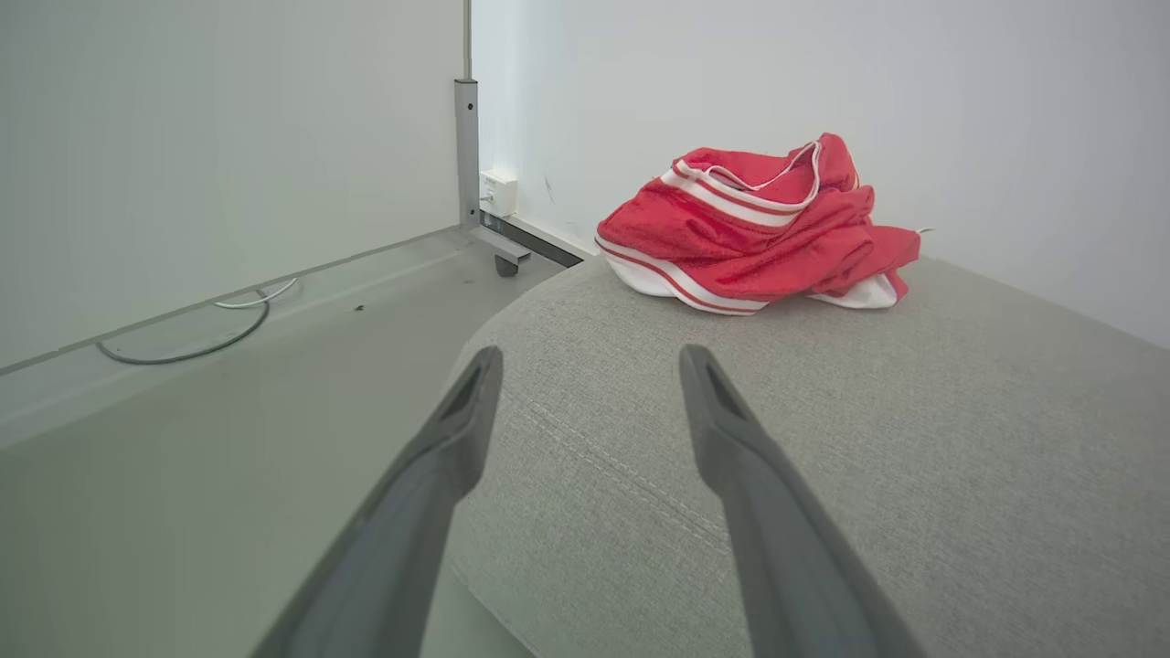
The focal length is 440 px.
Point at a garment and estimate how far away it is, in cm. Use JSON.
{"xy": [745, 231], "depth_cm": 28.9}
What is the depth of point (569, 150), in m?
0.91
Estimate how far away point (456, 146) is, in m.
0.89
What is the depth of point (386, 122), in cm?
76.7
